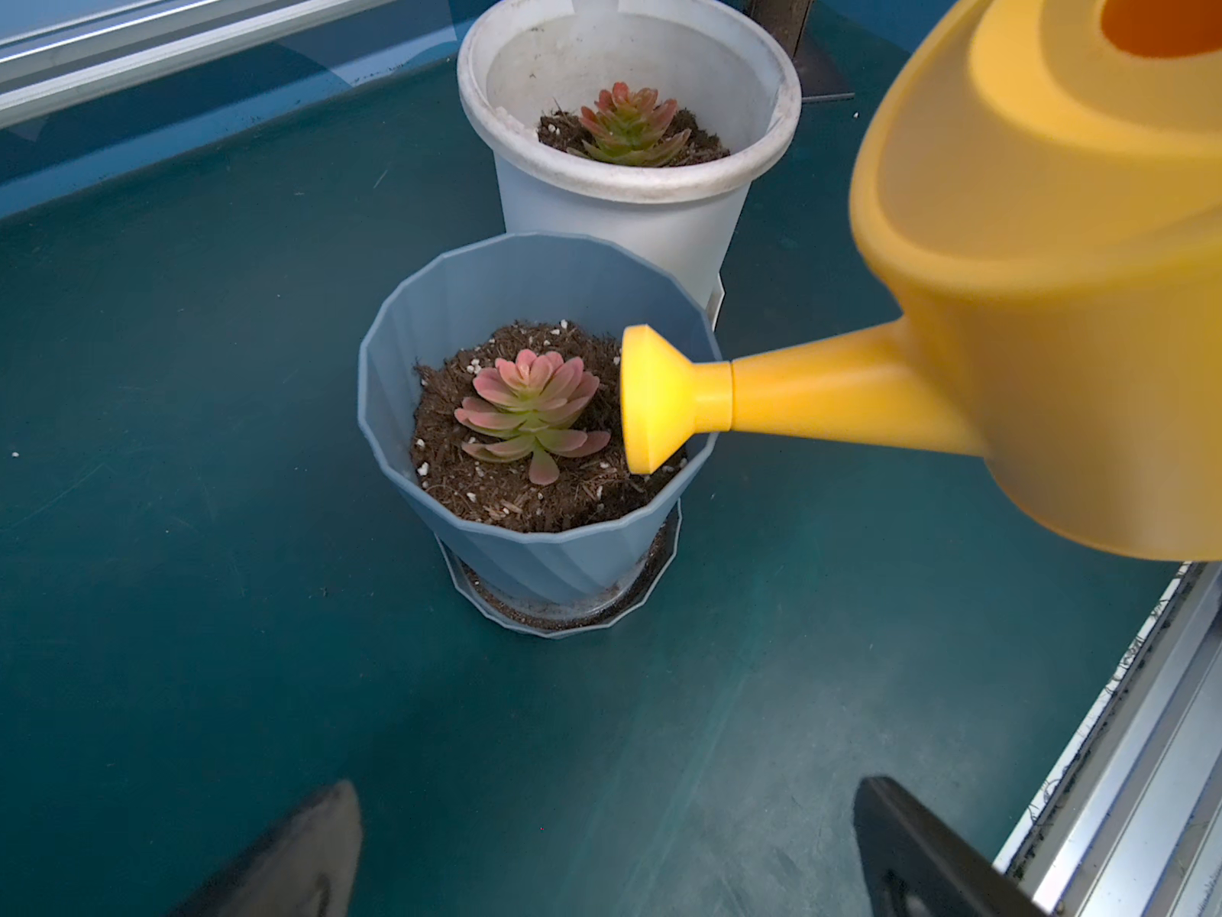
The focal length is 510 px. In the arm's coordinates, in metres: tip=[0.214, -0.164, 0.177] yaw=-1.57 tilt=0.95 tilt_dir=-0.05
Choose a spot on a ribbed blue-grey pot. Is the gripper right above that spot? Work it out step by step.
Ribbed blue-grey pot: pixel (391, 374)
Where the gripper would land: (587, 779)
Gap right in the image ≈ -0.083 m
Gap up in the image ≈ 0.136 m
Image right, in the arm's axes = (cos(yaw), sin(yaw)) = (cos(-1.57), sin(-1.57)) = (0.001, -1.000)
Image up, in the arm's axes = (-sin(yaw), cos(yaw)) = (1.000, 0.001)
Move = gap right · image right + gap up · image up = -0.083 · (0.001, -1.000) + 0.136 · (1.000, 0.001) = (0.136, 0.083) m
New position = tip + move = (0.214, -0.164) + (0.136, 0.083) = (0.350, -0.081) m
Distance to move = √(0.136² + 0.083²) = 0.159 m
Lined up (within 0.02 m)? 0.159 ≥ 0.02, so no
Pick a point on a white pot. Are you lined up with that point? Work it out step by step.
White pot: pixel (599, 222)
Where the gripper would land: (587, 779)
Gap right in the image ≈ 0.000 m
Gap up in the image ≈ 0.208 m
Image right, in the arm's axes = (cos(yaw), sin(yaw)) = (cos(-1.57), sin(-1.57)) = (0.001, -1.000)
Image up, in the arm's axes = (-sin(yaw), cos(yaw)) = (1.000, 0.001)
Move = gap right · image right + gap up · image up = 0.000 · (0.001, -1.000) + 0.208 · (1.000, 0.001) = (0.208, 0.000) m
New position = tip + move = (0.214, -0.164) + (0.208, 0.000) = (0.422, -0.164) m
Distance to move = √(0.208² + 0.000²) = 0.208 m
Lined up (within 0.02 m)? 0.208 ≥ 0.02, so no
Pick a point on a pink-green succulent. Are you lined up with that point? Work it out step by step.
Pink-green succulent: pixel (531, 409)
Where the gripper would land: (587, 779)
Gap right in the image ≈ -0.027 m
Gap up in the image ≈ 0.126 m
Image right, in the arm's axes = (cos(yaw), sin(yaw)) = (cos(-1.57), sin(-1.57)) = (0.001, -1.000)
Image up, in the arm's axes = (-sin(yaw), cos(yaw)) = (1.000, 0.001)
Move = gap right · image right + gap up · image up = -0.027 · (0.001, -1.000) + 0.126 · (1.000, 0.001) = (0.126, 0.027) m
New position = tip + move = (0.214, -0.164) + (0.126, 0.027) = (0.340, -0.137) m
Distance to move = √(0.126² + 0.027²) = 0.129 m
Lined up (within 0.02 m)? 0.129 ≥ 0.02, so no
